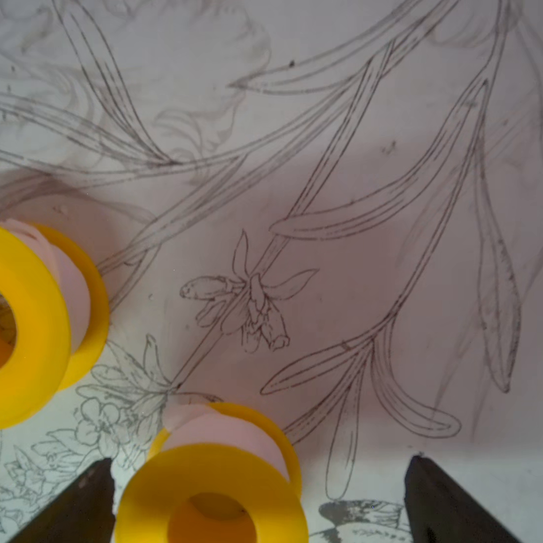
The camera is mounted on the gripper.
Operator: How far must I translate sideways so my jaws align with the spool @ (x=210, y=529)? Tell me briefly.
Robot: Just about 1.6 cm left.
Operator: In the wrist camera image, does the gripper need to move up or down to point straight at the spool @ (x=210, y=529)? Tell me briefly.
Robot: Down in the wrist-cam view.
